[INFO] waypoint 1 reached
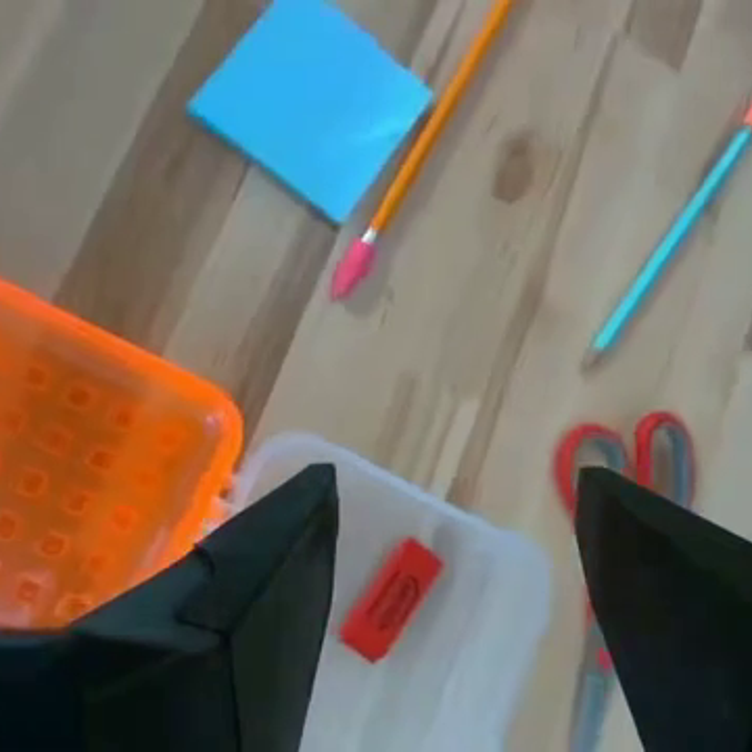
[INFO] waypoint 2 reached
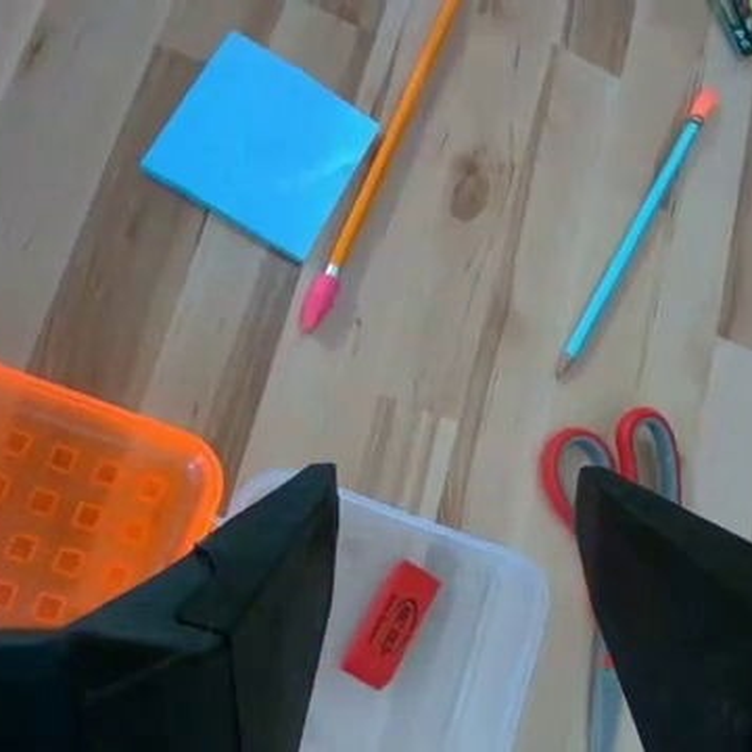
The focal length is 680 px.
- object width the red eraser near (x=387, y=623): 2.2 centimetres
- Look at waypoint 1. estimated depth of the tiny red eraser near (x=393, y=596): 27.8 centimetres
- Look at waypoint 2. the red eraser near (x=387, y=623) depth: 27.9 centimetres
